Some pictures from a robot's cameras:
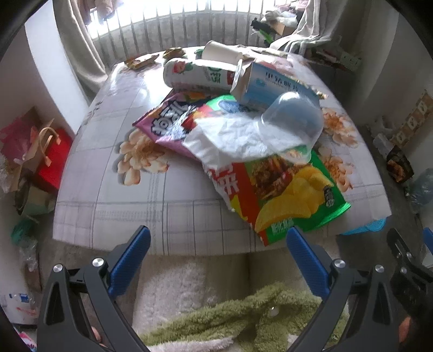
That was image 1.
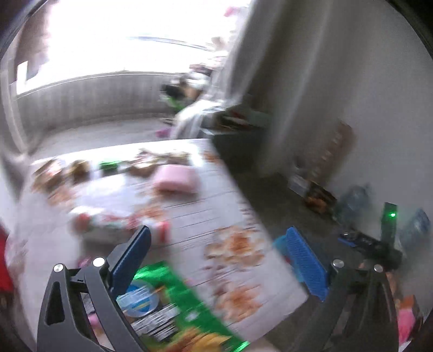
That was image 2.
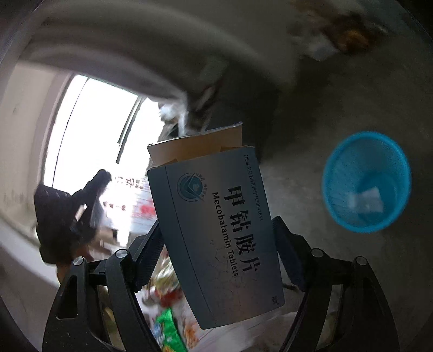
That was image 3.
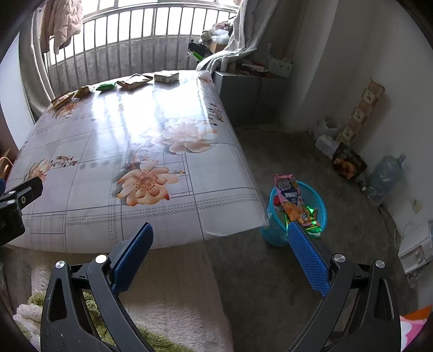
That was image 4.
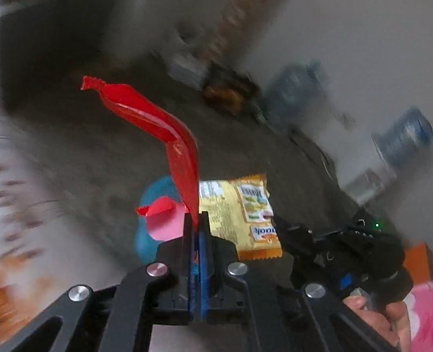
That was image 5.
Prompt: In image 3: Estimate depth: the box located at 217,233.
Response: Seen from the camera, the box located at 217,233 lies at a depth of 8.9 cm.

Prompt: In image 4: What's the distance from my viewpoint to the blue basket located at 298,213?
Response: The depth at the blue basket located at 298,213 is 54.5 cm.

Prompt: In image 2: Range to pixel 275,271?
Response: Pixel 275,271 lies at roughly 31.0 cm from the camera.

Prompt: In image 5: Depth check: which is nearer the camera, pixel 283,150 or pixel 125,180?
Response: Looking at pixel 283,150 and pixel 125,180, the camera sits closer to pixel 125,180.

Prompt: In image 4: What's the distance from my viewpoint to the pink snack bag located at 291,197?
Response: The distance between the lens and the pink snack bag located at 291,197 is 57.5 cm.

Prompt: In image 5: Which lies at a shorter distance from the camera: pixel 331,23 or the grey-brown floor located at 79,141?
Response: Of pixel 331,23 and the grey-brown floor located at 79,141, the shallower in depth is the grey-brown floor located at 79,141.

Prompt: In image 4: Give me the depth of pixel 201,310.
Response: Pixel 201,310 appears at a camera distance of 17.0 cm.

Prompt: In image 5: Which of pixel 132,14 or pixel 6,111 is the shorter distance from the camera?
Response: Of pixel 132,14 and pixel 6,111, the one in front from the camera's view is pixel 6,111.

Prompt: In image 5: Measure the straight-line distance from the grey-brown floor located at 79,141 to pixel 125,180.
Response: Pixel 125,180 lies at a distance from the grey-brown floor located at 79,141 of about 21.6 cm.

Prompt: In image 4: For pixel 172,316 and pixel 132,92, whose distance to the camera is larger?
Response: Of pixel 172,316 and pixel 132,92, the one farther from the camera is pixel 132,92.

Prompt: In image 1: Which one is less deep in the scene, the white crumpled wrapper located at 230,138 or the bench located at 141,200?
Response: Of the white crumpled wrapper located at 230,138 and the bench located at 141,200, the camera is closer to the white crumpled wrapper.

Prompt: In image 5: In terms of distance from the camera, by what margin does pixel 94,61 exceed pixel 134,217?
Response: The range offset of pixel 94,61 beyond pixel 134,217 is 25.1 cm.

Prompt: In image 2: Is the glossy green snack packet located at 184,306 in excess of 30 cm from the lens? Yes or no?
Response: No.

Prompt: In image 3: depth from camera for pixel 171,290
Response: Pixel 171,290 is at a depth of 35.6 cm.

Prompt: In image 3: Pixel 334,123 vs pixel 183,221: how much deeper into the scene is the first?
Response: The depth gap between pixel 183,221 and the farther pixel 334,123 is 51.5 cm.

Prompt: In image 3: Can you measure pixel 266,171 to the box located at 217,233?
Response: Taking depth into account, pixel 266,171 and the box located at 217,233 are 89.1 cm apart.

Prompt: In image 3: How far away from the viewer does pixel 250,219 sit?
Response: The depth of pixel 250,219 is 9.3 cm.

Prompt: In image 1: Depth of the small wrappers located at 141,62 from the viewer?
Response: Seen from the camera, the small wrappers located at 141,62 lie at a depth of 37.0 cm.

